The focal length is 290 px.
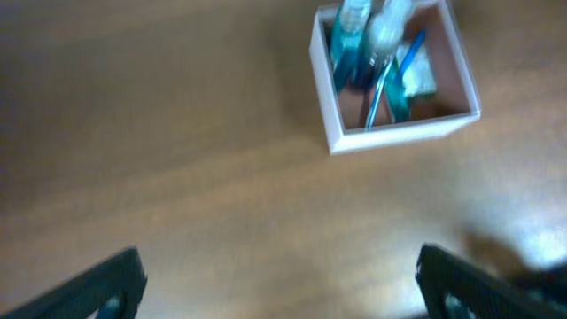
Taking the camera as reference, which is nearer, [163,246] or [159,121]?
[163,246]

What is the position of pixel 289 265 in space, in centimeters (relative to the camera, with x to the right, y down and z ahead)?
(0.7, 15.7, 42.9)

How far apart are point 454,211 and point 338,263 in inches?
7.84

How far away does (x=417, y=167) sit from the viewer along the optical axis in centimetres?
46.1

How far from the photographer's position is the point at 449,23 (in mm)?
415

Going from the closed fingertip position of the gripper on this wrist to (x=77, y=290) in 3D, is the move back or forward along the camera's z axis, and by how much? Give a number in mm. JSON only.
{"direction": "back", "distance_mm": 29}

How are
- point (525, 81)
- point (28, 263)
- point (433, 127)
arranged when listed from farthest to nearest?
1. point (525, 81)
2. point (28, 263)
3. point (433, 127)

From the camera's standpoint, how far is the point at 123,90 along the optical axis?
485mm

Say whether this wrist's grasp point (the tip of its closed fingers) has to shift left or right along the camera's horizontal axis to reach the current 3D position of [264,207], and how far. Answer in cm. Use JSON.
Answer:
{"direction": "left", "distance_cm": 3.1}

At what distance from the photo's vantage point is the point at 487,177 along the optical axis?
1.502ft

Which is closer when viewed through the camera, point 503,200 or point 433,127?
point 433,127

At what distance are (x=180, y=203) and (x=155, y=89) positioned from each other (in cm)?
19.9

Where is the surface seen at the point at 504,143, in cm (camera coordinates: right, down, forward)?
(36.2, -2.8, 47.0)

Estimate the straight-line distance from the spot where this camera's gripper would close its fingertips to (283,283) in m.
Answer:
0.360

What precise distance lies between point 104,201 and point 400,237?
1.514 feet

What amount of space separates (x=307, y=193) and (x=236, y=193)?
112 millimetres

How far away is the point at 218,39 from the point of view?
1.662 feet

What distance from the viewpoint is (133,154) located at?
1.516 ft

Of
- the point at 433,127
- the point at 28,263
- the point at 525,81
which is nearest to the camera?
the point at 433,127

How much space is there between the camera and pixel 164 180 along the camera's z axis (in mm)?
454

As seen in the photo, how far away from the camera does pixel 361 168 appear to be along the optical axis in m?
0.459

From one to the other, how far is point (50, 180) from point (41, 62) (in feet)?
0.701

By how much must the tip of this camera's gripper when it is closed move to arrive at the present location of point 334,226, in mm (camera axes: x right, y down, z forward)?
(77, 68, 345)

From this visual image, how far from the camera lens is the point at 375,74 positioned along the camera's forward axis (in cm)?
41.9

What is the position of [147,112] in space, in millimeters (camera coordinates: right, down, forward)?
(-229, -80, 477)

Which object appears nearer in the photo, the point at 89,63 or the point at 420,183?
the point at 420,183

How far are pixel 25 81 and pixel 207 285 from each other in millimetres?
465
